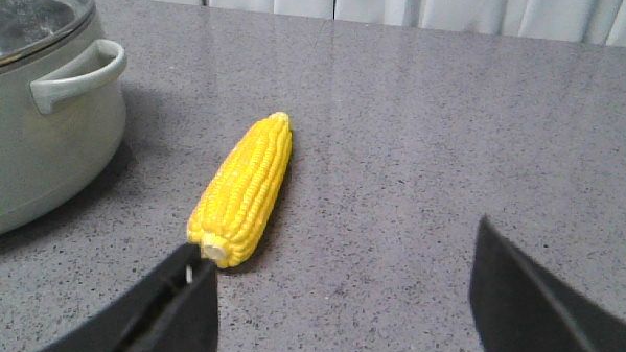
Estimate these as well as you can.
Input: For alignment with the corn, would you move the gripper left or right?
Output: Left.
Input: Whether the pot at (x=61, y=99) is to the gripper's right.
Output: No.
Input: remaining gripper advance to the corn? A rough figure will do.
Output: 8 inches.
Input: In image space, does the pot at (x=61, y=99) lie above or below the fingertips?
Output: In the photo, the pot at (x=61, y=99) is above the fingertips.
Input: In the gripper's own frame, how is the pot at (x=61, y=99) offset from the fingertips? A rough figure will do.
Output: 7 inches left, 1 inch down, 9 inches forward.
